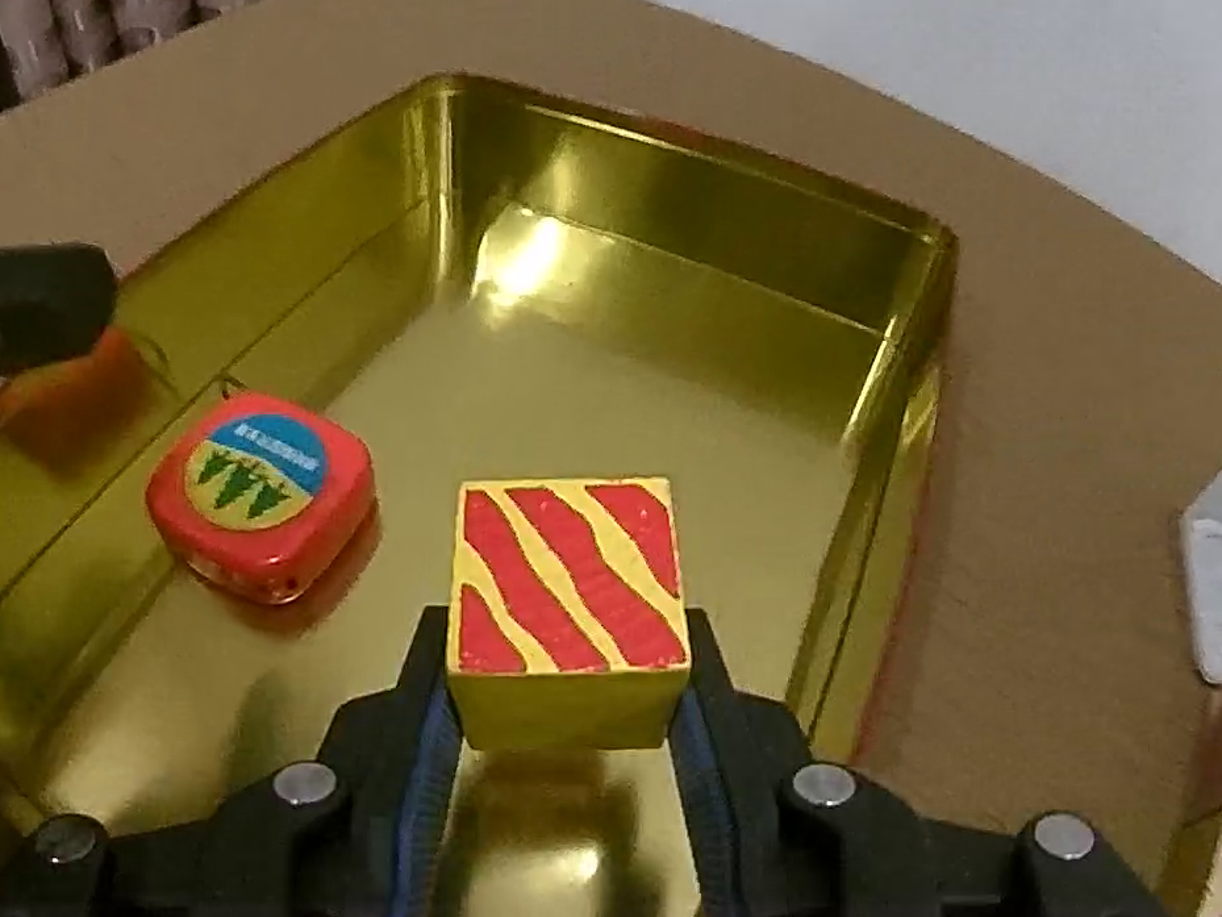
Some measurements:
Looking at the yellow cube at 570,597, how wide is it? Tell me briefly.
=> Probably around 30 mm.
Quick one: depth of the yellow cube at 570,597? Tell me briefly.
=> That's 101 mm.
